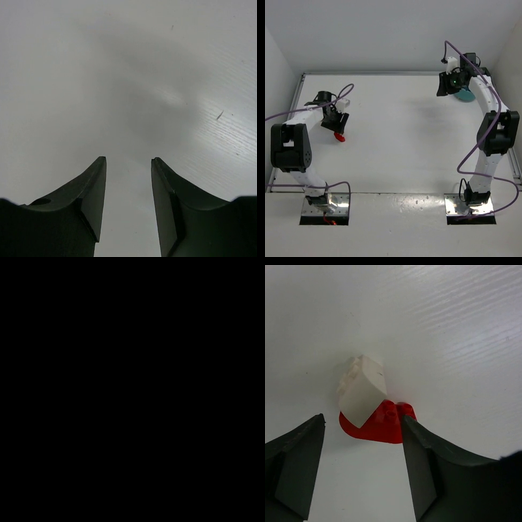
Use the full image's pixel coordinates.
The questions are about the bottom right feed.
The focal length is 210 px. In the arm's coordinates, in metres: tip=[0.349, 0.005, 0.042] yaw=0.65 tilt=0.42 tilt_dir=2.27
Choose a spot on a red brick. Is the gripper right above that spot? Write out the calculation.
Red brick: at (383, 423)
Where the gripper would land: (361, 419)
Gap right in the picture ≈ 0.015 m
Gap up in the picture ≈ -0.008 m
Picture right, in the arm's axes = (cos(yaw), sin(yaw)) = (cos(0.65), sin(0.65)) = (0.796, 0.605)
Picture up, in the arm's axes = (-sin(yaw), cos(yaw)) = (-0.605, 0.796)
Move = gap right * picture right + gap up * picture up = 0.015 * (0.796, 0.605) + (-0.008) * (-0.605, 0.796) = (0.017, 0.003) m
Goal = tip + move = (0.349, 0.005) + (0.017, 0.003) = (0.366, 0.008) m
Length of the move = sqrt(0.017^2 + 0.003^2) = 0.017 m
Lined up (within 0.02 m)? 0.017 < 0.02, so yes
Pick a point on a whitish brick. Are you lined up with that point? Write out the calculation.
Whitish brick: at (361, 388)
Where the gripper would land: (361, 419)
Gap right in the picture ≈ 0.001 m
Gap up in the picture ≈ 0.026 m
Picture right, in the arm's axes = (cos(yaw), sin(yaw)) = (cos(0.65), sin(0.65)) = (0.796, 0.605)
Picture up, in the arm's axes = (-sin(yaw), cos(yaw)) = (-0.605, 0.796)
Move = gap right * picture right + gap up * picture up = 0.001 * (0.796, 0.605) + 0.026 * (-0.605, 0.796) = (-0.015, 0.021) m
Goal = tip + move = (0.349, 0.005) + (-0.015, 0.021) = (0.334, 0.026) m
Length of the move = sqrt((-0.015)^2 + 0.021^2) = 0.026 m
Lined up (within 0.02 m)? 0.026 >= 0.02, so no
